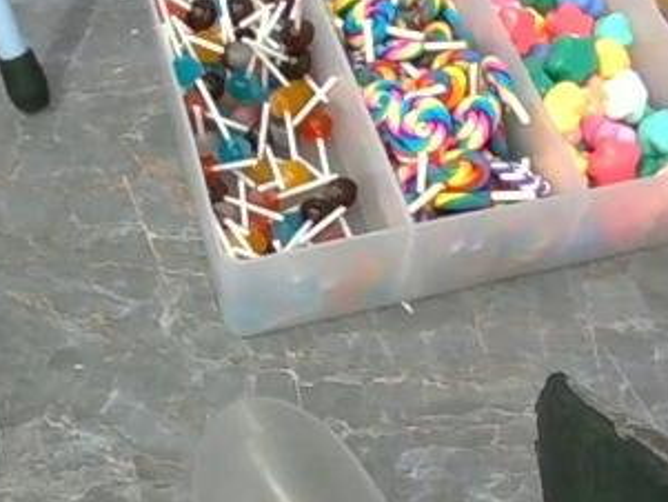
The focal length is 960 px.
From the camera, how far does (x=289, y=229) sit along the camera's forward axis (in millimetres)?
404

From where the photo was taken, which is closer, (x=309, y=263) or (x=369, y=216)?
(x=309, y=263)

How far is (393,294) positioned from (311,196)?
59 mm

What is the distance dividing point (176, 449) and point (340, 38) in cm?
19.6

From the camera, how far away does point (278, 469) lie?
350 mm

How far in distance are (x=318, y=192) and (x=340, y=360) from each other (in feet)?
0.26

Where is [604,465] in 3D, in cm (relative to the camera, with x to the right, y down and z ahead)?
(3.4, 2.7, 12.1)

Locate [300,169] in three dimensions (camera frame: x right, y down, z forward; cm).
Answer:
(-1.5, -3.5, 42.2)

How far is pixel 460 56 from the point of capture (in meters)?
0.44

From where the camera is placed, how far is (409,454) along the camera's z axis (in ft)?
1.21

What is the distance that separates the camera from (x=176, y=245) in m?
0.41

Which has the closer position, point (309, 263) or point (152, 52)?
point (309, 263)

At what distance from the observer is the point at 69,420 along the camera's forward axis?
36.6 cm

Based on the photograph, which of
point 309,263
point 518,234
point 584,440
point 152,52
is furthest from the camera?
point 152,52

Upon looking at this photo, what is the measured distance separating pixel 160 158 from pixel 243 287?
0.11 meters

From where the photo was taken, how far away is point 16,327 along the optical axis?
38.7 centimetres

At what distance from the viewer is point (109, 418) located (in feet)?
1.21

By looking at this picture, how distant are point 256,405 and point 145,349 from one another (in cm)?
5.2

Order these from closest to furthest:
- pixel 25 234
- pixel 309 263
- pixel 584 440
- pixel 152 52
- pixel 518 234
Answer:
pixel 584 440 < pixel 309 263 < pixel 518 234 < pixel 25 234 < pixel 152 52

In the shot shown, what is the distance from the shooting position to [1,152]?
17.23 inches

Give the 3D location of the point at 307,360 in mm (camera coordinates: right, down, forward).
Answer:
(-11, 45, 388)

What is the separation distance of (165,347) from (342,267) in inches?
3.22
